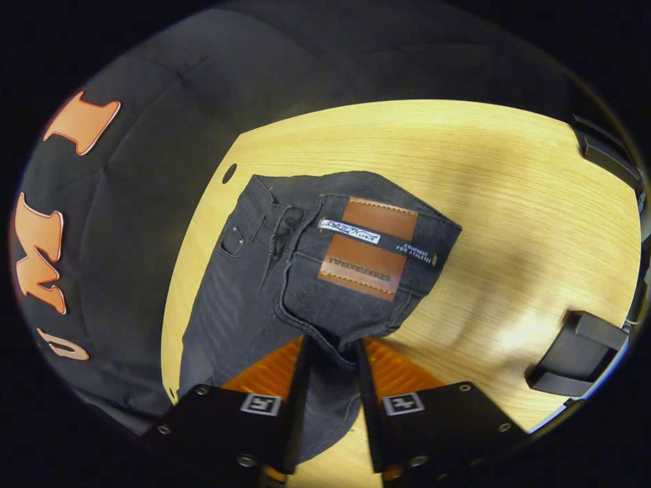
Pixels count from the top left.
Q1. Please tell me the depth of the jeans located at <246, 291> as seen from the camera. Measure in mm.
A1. roughly 224 millimeters

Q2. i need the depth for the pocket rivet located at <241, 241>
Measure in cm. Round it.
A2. roughly 27 centimeters

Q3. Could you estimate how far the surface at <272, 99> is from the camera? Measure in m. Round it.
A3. roughly 0.47 meters

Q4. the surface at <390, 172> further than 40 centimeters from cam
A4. no

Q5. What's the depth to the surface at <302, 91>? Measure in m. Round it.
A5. roughly 0.46 meters

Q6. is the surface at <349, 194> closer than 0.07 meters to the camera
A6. no

